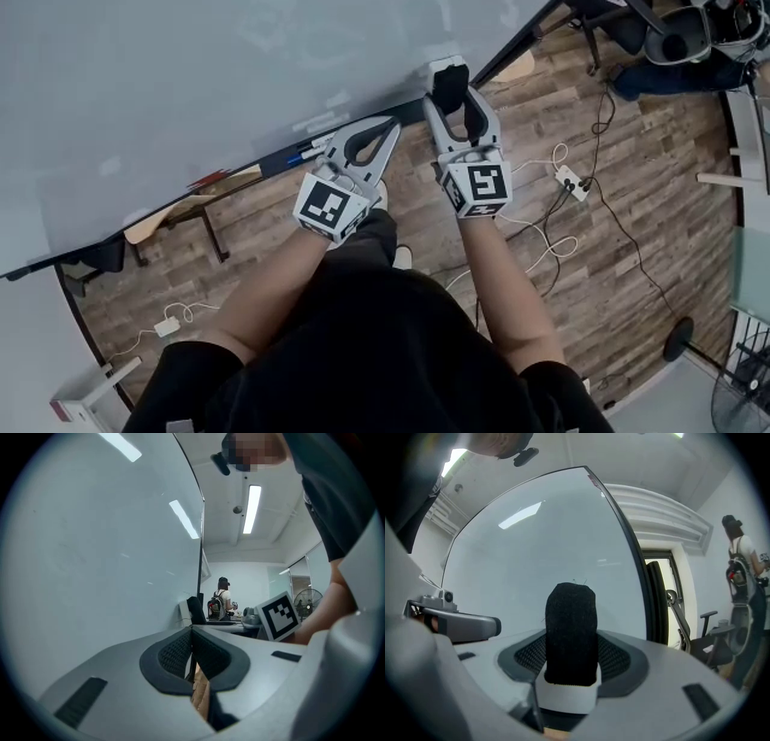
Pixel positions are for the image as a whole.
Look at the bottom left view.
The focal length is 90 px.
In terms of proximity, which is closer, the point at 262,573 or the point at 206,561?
the point at 206,561

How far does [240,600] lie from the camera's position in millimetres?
2773

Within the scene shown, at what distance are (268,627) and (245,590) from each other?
10.406ft

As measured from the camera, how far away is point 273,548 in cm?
271.1

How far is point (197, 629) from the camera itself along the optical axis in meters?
0.097

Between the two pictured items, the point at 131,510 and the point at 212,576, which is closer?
the point at 131,510

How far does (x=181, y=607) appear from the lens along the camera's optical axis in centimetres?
18.9

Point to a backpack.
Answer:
[219, 602]

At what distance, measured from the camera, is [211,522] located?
2.413m

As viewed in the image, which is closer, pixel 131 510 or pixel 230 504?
pixel 131 510

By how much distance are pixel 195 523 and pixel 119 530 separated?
0.317 metres

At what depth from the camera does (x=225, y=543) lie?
341.5 centimetres

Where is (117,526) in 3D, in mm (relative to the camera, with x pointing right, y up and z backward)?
(-84, 67, -74)

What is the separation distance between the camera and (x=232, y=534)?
8.934 feet

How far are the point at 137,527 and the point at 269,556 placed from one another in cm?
412.7

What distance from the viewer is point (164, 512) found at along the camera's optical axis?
0.149 m

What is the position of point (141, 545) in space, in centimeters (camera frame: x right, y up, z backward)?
(-7.1, 5.6, -11.2)

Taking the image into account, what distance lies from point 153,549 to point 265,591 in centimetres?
349.2
